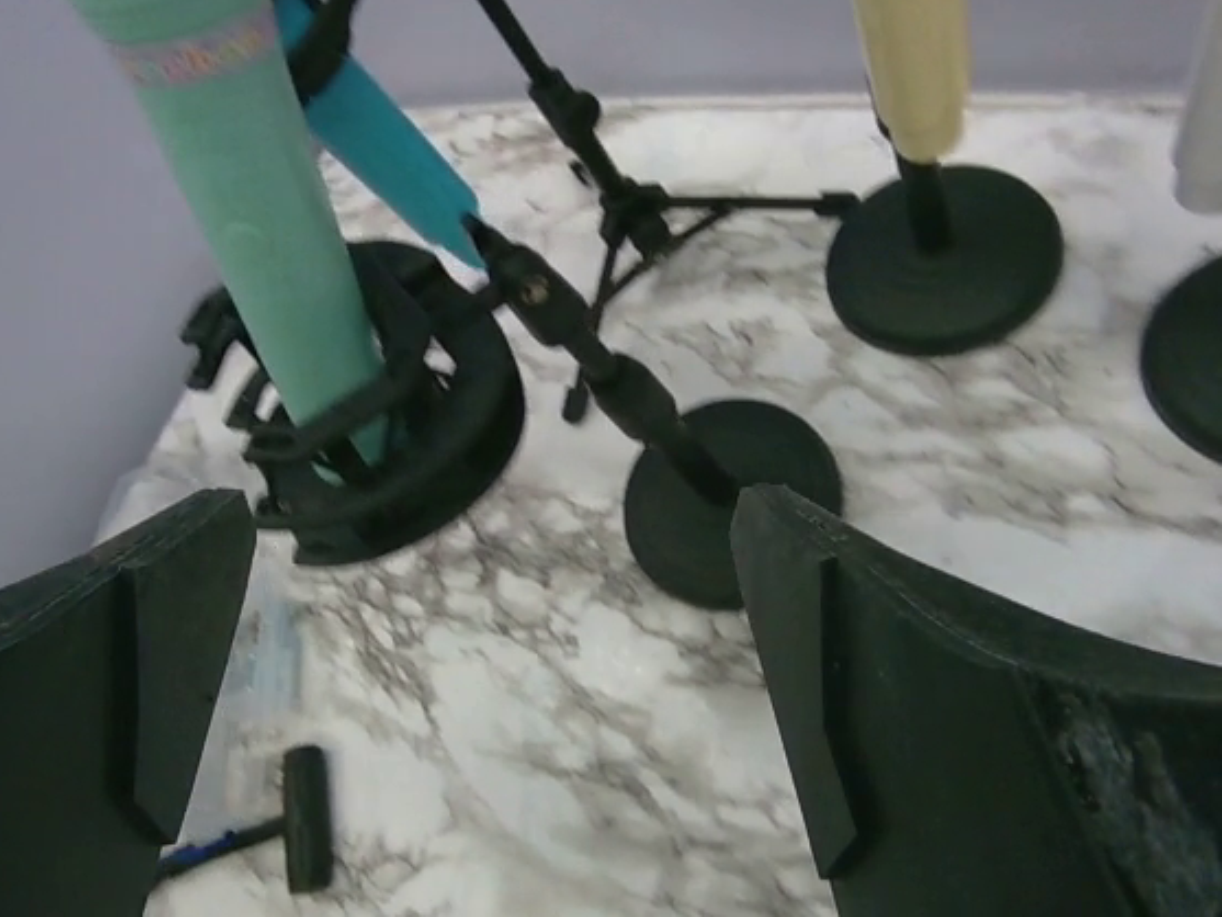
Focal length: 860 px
Width of the stand at (946, 259) greater than 20 centimetres? Yes or no?
no
Compute the depth of the stand at (946, 259) in camera coordinates. Tell me briefly.
About 41.9 centimetres from the camera.
